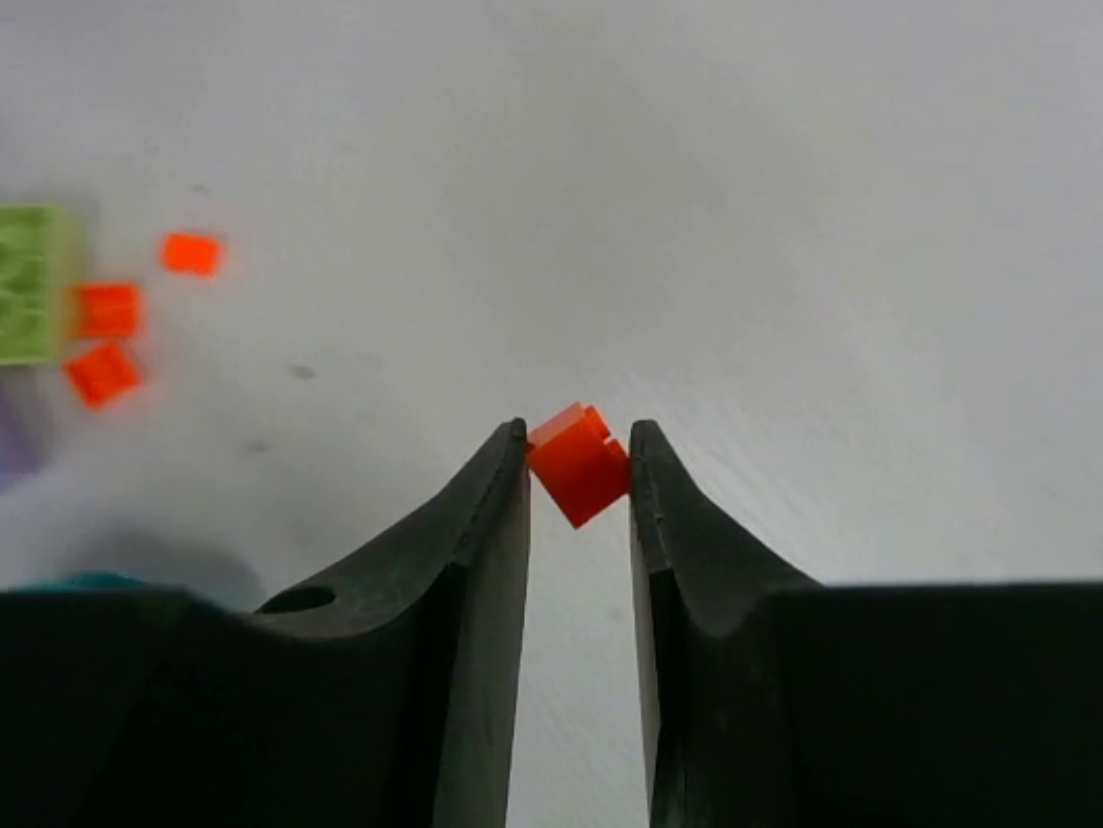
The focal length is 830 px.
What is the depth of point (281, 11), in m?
0.284
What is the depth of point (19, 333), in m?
0.234
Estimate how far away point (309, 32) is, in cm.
28.4
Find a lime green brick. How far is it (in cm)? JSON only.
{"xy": [9, 271], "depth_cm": 23.6}
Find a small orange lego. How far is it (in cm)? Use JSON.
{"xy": [581, 464], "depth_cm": 13.9}
